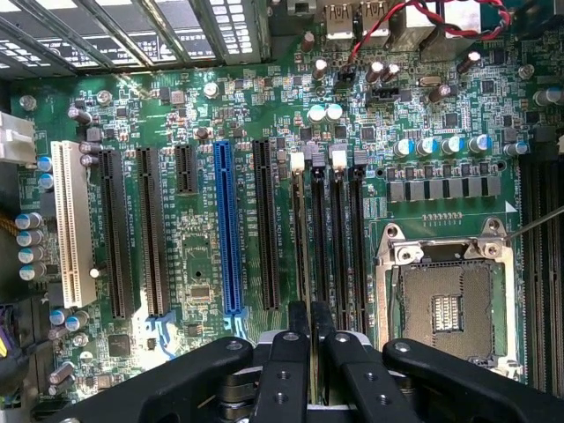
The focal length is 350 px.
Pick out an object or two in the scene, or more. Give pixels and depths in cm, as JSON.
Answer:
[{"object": "bare metal-framed processor socket", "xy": [446, 305], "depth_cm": 19.1}]

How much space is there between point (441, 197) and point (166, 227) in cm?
15.0

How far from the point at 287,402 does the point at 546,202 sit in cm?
19.1

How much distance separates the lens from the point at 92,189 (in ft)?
0.62

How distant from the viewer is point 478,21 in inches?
6.22

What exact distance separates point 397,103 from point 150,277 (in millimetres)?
165

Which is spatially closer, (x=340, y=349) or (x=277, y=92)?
(x=340, y=349)

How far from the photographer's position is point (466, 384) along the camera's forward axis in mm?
83

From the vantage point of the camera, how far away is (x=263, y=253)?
18.9cm

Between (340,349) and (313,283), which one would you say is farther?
(313,283)

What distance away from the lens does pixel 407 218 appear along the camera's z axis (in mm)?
190

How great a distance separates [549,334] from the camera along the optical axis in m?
0.19

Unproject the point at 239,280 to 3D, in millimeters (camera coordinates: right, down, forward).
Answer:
(-23, 35, 186)

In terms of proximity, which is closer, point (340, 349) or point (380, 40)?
point (340, 349)

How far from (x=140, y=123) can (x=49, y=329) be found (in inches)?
4.86

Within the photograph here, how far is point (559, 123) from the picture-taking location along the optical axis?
0.19 m

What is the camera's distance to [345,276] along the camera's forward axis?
18.9cm

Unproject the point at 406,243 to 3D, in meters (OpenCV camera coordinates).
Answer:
(0.068, 0.015, 0.187)
